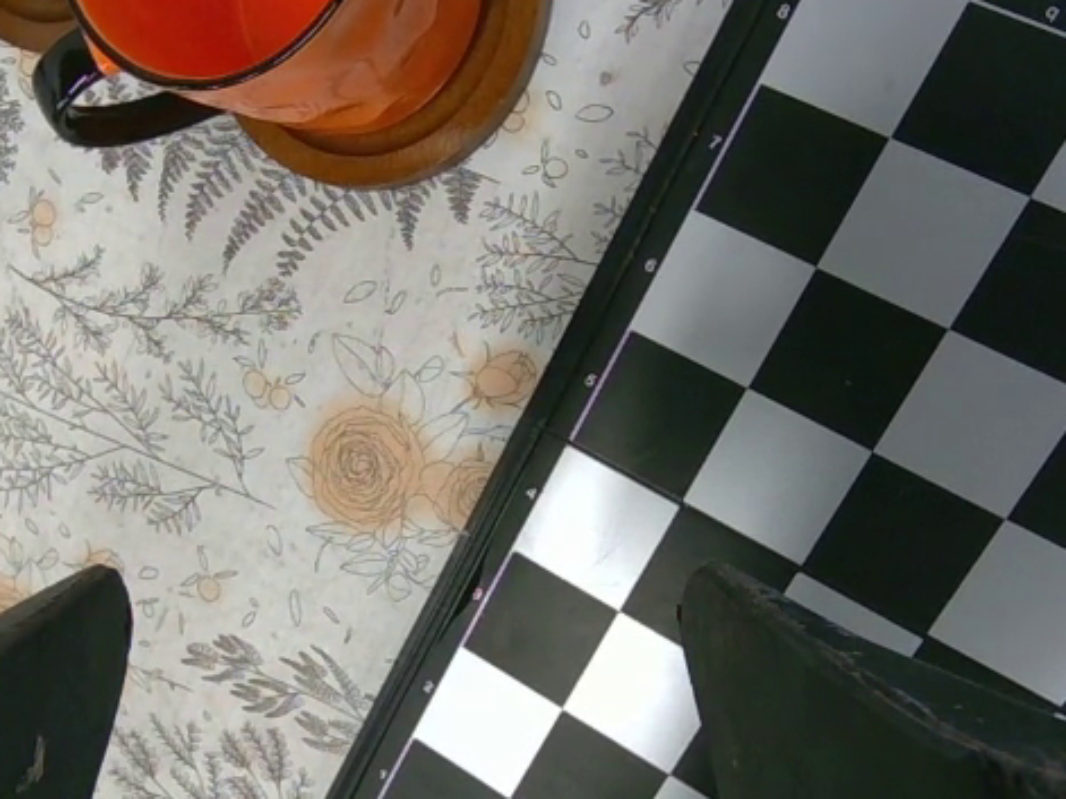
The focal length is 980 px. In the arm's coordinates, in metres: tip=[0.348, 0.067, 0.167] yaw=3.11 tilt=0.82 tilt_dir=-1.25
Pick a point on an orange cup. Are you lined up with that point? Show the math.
Orange cup: at (270, 3)
Where the gripper would land, going straight down: (579, 474)
Offset right in the picture ≈ -0.098 m
Offset up in the picture ≈ 0.141 m
Picture right, in the arm's axes = (cos(yaw), sin(yaw)) = (cos(3.11), sin(3.11)) = (-1.000, 0.032)
Picture up, in the arm's axes = (-sin(yaw), cos(yaw)) = (-0.032, -1.000)
Move = offset right * picture right + offset up * picture up = -0.098 * (-1.000, 0.032) + 0.141 * (-0.032, -1.000) = (0.093, -0.144) m
Target = tip + move = (0.348, 0.067) + (0.093, -0.144) = (0.441, -0.077) m
Distance to move = sqrt(0.093^2 + (-0.144)^2) = 0.171 m
Lined up (within 0.02 m)? 0.171 >= 0.02, so no
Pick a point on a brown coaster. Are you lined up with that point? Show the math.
Brown coaster: at (397, 155)
Where the gripper would land, going straight down: (579, 474)
Offset right in the picture ≈ -0.059 m
Offset up in the picture ≈ 0.094 m
Picture right, in the arm's axes = (cos(yaw), sin(yaw)) = (cos(3.11), sin(3.11)) = (-1.000, 0.032)
Picture up, in the arm's axes = (-sin(yaw), cos(yaw)) = (-0.032, -1.000)
Move = offset right * picture right + offset up * picture up = -0.059 * (-1.000, 0.032) + 0.094 * (-0.032, -1.000) = (0.056, -0.096) m
Target = tip + move = (0.348, 0.067) + (0.056, -0.096) = (0.404, -0.029) m
Distance to move = sqrt(0.056^2 + (-0.096)^2) = 0.111 m
Lined up (within 0.02 m)? 0.111 >= 0.02, so no
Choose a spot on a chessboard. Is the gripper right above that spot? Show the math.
Chessboard: at (949, 385)
Where the gripper would land, going straight down: (579, 474)
Offset right in the picture ≈ 0.094 m
Offset up in the picture ≈ 0.026 m
Picture right, in the arm's axes = (cos(yaw), sin(yaw)) = (cos(3.11), sin(3.11)) = (-1.000, 0.032)
Picture up, in the arm's axes = (-sin(yaw), cos(yaw)) = (-0.032, -1.000)
Move = offset right * picture right + offset up * picture up = 0.094 * (-1.000, 0.032) + 0.026 * (-0.032, -1.000) = (-0.095, -0.023) m
Target = tip + move = (0.348, 0.067) + (-0.095, -0.023) = (0.253, 0.044) m
Distance to move = sqrt((-0.095)^2 + (-0.023)^2) = 0.098 m
Lined up (within 0.02 m)? 0.098 >= 0.02, so no
